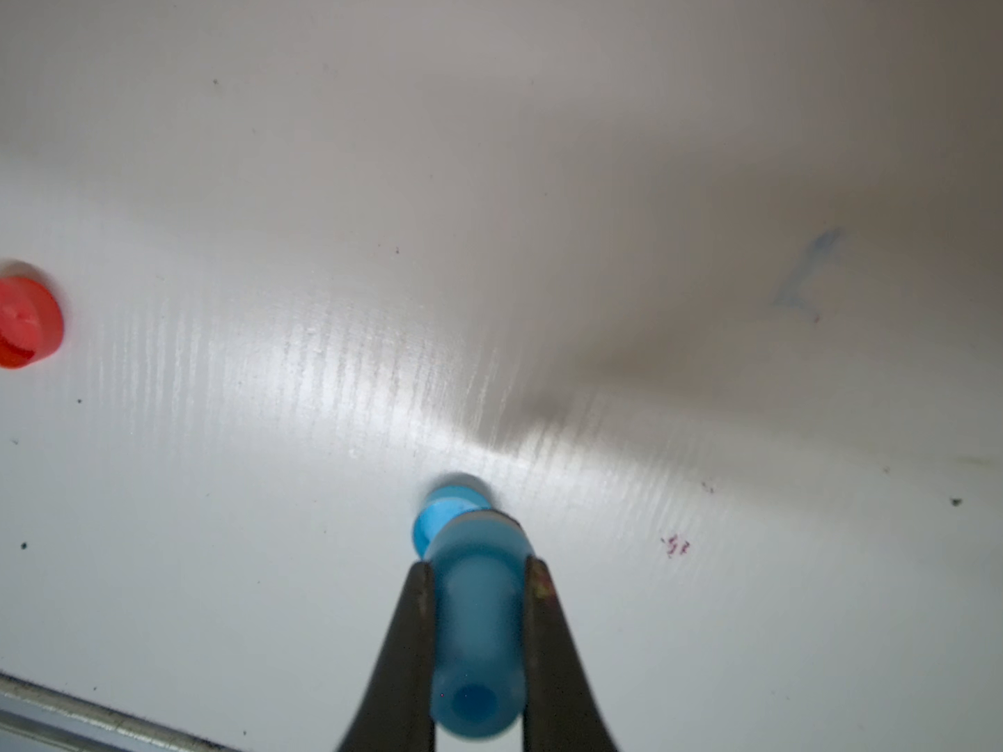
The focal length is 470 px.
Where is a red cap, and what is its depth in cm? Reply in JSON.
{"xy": [10, 308], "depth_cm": 14.5}
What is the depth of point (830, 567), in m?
0.146
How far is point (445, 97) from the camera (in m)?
0.125
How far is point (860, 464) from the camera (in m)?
0.138
